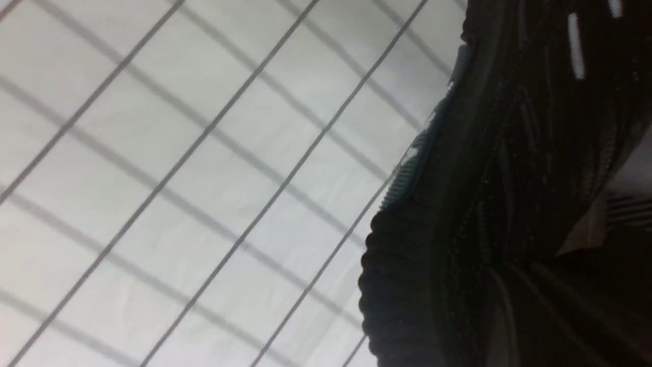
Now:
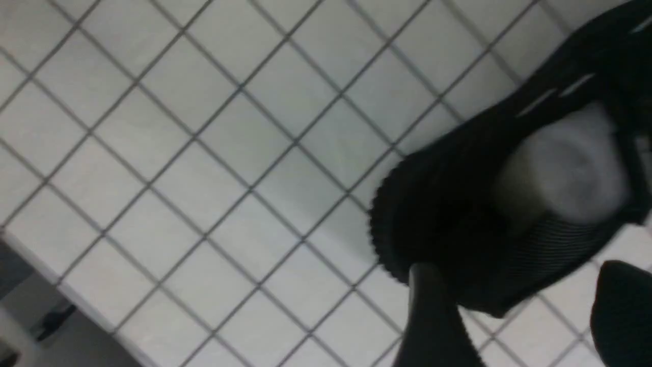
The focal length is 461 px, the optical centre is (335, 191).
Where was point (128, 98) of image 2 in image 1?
out of view
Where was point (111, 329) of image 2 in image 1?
out of view
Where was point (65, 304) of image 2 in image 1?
out of view
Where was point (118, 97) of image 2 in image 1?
out of view
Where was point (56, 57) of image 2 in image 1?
out of view
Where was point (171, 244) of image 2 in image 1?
out of view
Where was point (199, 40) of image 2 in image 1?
out of view
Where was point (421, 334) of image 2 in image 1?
on the gripper
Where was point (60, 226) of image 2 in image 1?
out of view
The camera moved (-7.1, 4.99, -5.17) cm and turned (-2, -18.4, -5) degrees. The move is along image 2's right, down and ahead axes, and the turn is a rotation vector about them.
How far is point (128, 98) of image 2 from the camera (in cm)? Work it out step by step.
Same point in image 1: out of view, so can't triangulate
Depth by eye ~ 29.2 cm
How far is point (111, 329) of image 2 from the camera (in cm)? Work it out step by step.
Same point in image 1: out of view, so can't triangulate
Depth by eye ~ 30.3 cm
